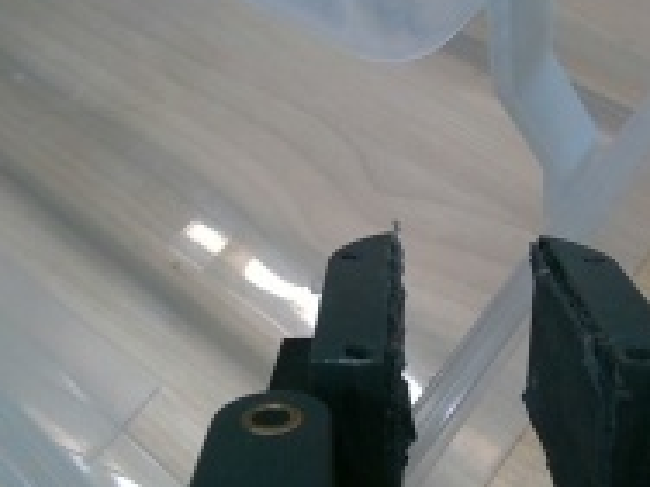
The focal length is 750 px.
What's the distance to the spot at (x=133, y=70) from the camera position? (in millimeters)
About 297 mm.
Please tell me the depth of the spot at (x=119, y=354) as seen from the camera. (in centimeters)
It's 23 cm away.
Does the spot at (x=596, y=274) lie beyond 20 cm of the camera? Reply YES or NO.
NO
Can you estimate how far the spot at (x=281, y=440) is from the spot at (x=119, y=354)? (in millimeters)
It's about 176 mm.
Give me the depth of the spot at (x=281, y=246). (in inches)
It's 9 in away.
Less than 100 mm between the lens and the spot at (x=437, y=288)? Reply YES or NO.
NO
